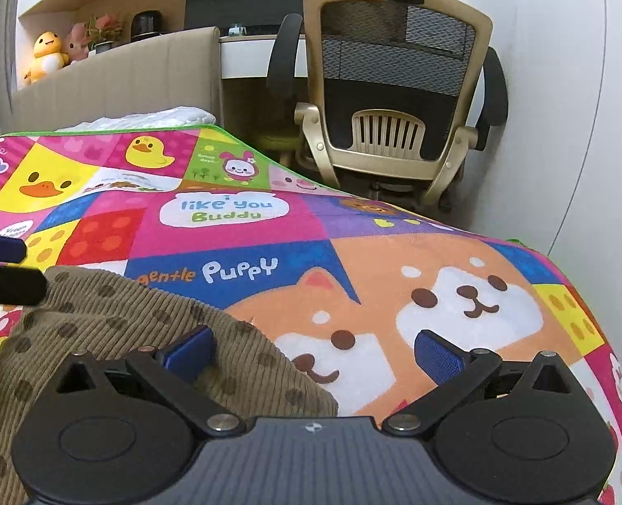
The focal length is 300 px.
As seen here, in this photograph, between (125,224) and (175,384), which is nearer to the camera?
(175,384)

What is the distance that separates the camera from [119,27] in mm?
1082

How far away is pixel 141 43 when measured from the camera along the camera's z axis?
891 mm

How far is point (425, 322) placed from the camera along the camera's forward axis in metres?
0.211

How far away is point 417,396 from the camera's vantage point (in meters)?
0.160

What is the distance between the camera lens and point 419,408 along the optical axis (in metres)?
0.060

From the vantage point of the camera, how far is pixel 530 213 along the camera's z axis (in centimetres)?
58.0

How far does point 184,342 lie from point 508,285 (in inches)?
11.06

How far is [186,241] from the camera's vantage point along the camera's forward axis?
0.277m

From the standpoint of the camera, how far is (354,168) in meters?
0.796

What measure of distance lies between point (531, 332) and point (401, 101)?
0.719 metres

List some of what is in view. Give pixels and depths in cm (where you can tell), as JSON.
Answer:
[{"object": "chair", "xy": [392, 83], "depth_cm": 71.6}, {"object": "beige headboard", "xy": [116, 75], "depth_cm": 94.9}, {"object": "garment", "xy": [103, 331]}, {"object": "yellow duck toy", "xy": [46, 54]}]

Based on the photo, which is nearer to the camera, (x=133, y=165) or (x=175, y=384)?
(x=175, y=384)

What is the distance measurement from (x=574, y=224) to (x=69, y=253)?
76.9 cm

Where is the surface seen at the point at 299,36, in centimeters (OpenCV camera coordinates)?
(-3.2, -56.2, 65.5)

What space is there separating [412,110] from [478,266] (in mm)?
632

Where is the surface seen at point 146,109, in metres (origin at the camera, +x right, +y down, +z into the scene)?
(-0.673, -0.588, 1.028)
